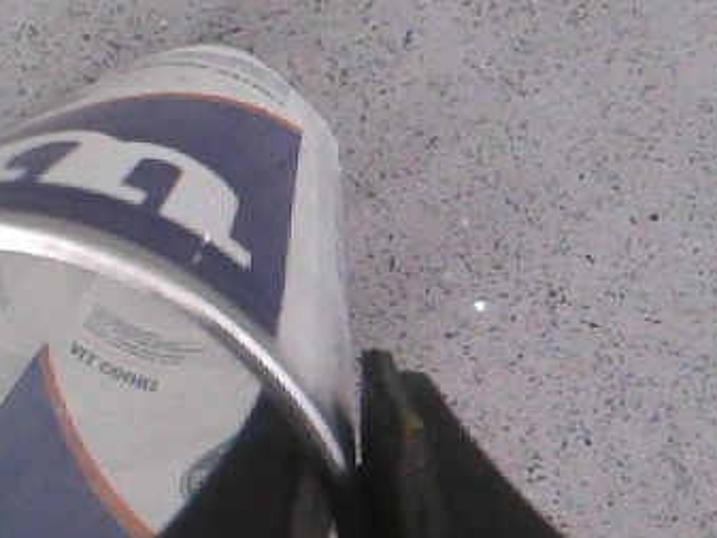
the spot at pixel 477,173 camera depth: 331 millimeters
the spot at pixel 681,494 camera range: 330 millimeters
distance from camera to the spot at pixel 290,186: 169 millimeters
the spot at pixel 241,500 camera depth: 90 millimeters
lens-to-spot at pixel 673,413 distance: 333 millimeters
the spot at pixel 113,92 distance from lens: 180 millimeters
depth at the spot at pixel 332,328: 130 millimeters
